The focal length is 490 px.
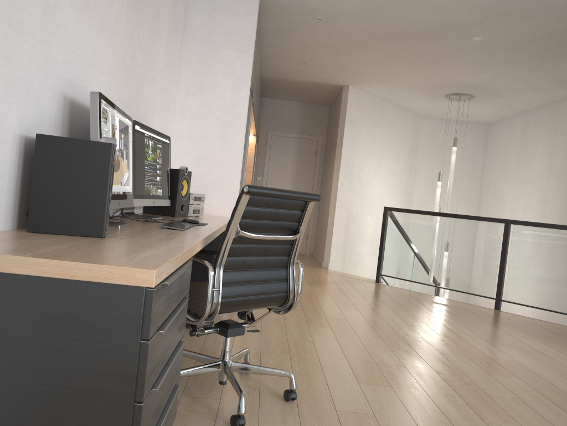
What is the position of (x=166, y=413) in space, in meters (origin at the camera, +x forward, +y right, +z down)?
(1.48, -0.35, 0.60)

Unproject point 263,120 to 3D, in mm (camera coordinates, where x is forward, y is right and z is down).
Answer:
(8708, -349, -1635)

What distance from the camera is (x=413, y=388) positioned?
2.69 metres

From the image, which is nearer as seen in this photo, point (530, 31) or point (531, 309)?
point (530, 31)

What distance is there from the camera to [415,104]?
787cm

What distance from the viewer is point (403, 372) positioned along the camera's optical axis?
2.94 meters

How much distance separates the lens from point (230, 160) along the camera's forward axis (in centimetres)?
415

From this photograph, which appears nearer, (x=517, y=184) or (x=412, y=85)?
(x=412, y=85)

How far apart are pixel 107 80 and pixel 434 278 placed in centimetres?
465

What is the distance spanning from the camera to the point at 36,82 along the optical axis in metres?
1.71

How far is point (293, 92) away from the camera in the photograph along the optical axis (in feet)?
26.4

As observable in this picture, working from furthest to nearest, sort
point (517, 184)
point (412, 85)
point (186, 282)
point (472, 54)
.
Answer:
point (517, 184), point (412, 85), point (472, 54), point (186, 282)

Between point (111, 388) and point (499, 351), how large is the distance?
3.25 meters

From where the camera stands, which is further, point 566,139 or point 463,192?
point 463,192

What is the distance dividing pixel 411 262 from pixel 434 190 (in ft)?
10.2

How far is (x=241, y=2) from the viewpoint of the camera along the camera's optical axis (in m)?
4.12

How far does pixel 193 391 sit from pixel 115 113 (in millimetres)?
1328

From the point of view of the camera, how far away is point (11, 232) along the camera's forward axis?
1.57m

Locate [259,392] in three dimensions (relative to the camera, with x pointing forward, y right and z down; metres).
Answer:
(2.40, -0.12, 0.88)

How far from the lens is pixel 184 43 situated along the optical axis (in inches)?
162

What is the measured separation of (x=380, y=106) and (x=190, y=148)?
449 centimetres

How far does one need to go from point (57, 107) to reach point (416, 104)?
6815 mm

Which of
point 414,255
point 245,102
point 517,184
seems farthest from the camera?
point 517,184
